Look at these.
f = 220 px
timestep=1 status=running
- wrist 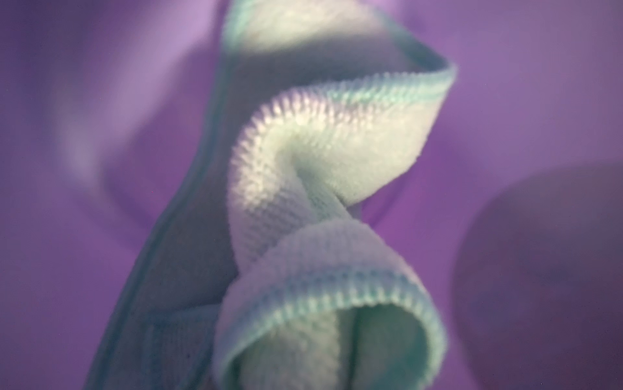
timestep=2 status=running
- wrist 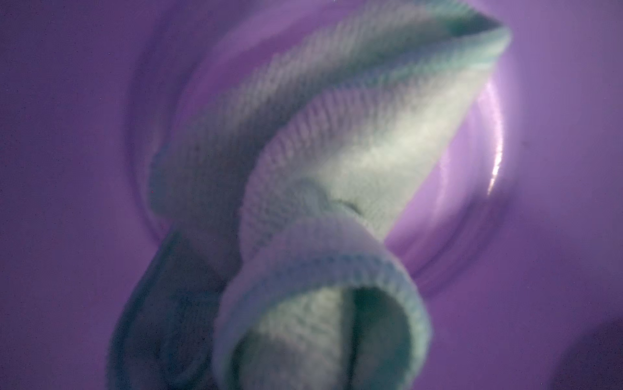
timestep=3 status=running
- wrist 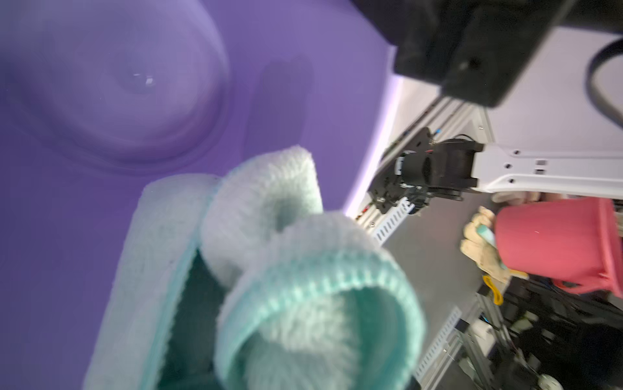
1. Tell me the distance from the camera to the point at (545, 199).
approx. 21.4 in
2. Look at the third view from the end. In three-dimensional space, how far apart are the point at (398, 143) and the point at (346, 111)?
approx. 0.9 in
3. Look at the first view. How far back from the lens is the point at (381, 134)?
approx. 2.7 in
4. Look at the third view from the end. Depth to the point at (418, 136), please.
approx. 3.0 in
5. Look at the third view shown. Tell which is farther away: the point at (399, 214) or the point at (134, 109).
the point at (399, 214)
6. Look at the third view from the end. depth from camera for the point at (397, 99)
approx. 2.5 in
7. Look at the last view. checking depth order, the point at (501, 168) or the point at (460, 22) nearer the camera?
the point at (460, 22)
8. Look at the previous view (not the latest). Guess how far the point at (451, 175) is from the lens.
approx. 3.3 in
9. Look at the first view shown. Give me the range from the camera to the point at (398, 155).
approx. 3.0 in
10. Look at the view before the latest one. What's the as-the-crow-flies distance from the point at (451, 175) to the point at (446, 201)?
approx. 0.4 in
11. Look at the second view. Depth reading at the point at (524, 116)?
approx. 2.9 in
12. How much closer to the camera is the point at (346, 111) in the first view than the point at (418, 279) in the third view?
17.9 in
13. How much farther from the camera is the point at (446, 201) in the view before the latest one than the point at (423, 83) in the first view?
0.9 in
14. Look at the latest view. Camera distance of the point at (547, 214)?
approx. 19.6 in
